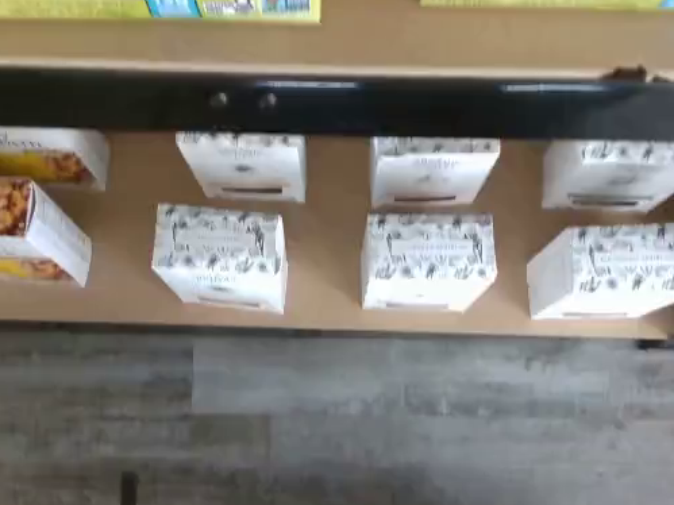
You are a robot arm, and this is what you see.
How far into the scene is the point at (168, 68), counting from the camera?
325 mm
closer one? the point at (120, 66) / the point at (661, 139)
The point at (120, 66)
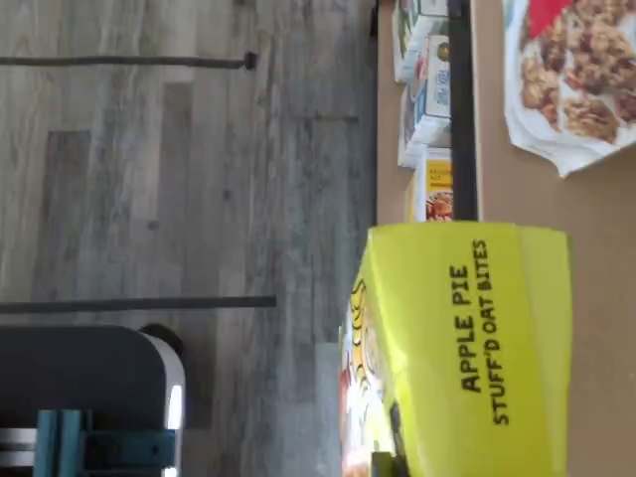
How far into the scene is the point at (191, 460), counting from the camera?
990 mm
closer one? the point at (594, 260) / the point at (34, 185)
The point at (594, 260)
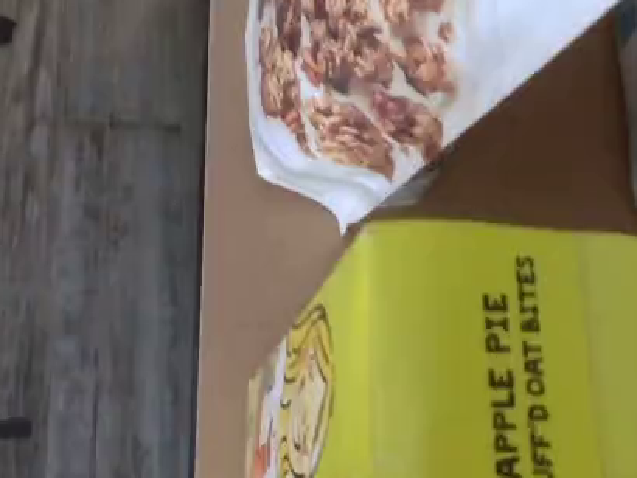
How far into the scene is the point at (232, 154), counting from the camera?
314 mm
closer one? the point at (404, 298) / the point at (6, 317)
The point at (404, 298)
